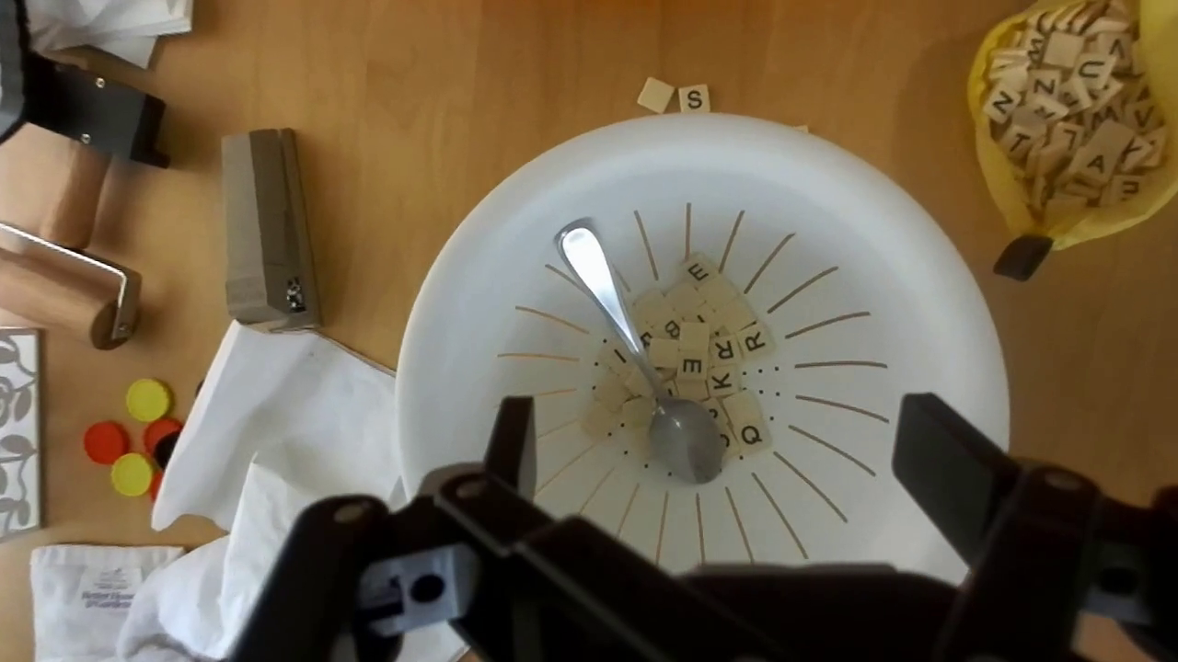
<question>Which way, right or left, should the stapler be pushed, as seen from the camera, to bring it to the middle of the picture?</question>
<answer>right</answer>
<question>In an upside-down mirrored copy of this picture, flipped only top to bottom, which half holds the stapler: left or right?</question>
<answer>left</answer>
